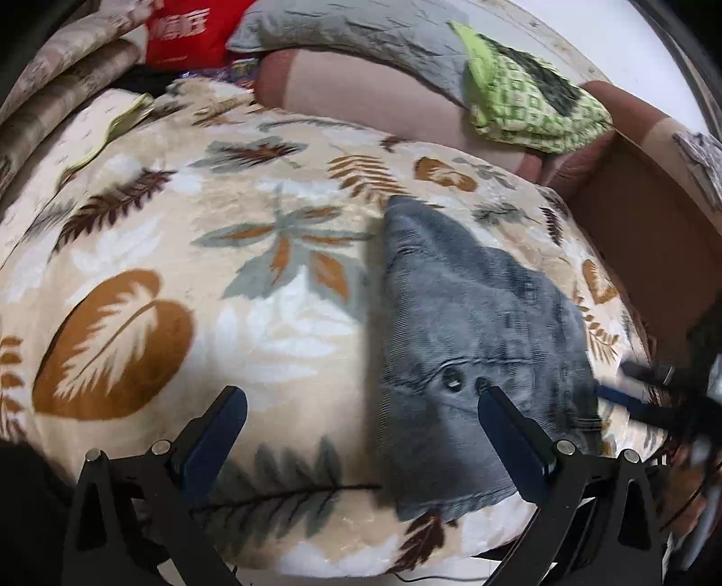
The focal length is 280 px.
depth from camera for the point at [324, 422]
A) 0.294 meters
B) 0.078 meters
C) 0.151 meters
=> C
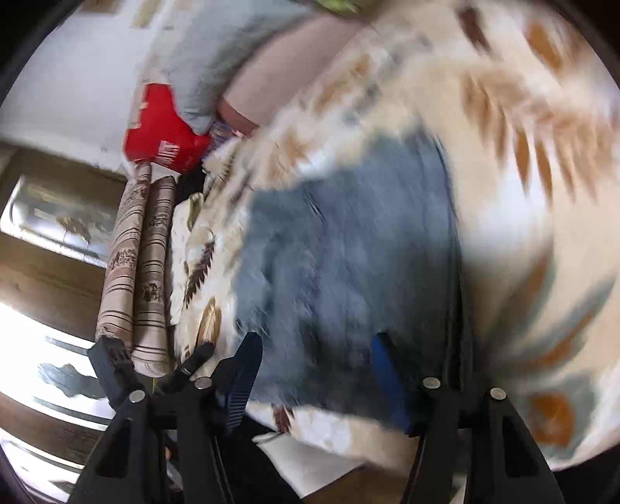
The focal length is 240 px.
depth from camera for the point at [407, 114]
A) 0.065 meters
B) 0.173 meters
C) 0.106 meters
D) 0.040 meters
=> B
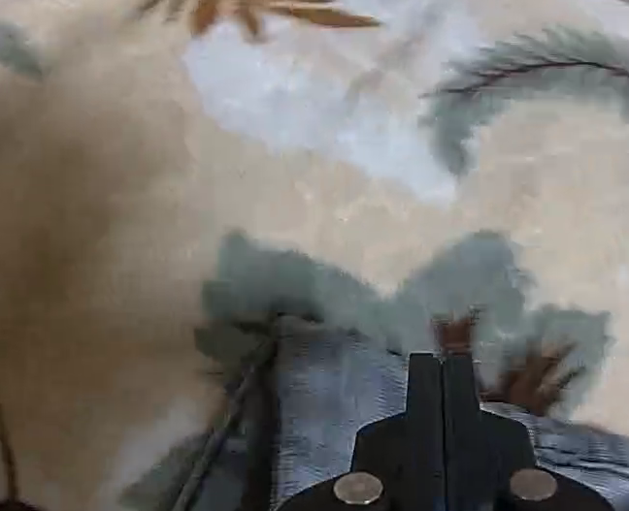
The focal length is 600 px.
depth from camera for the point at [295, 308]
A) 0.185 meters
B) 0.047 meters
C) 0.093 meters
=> A
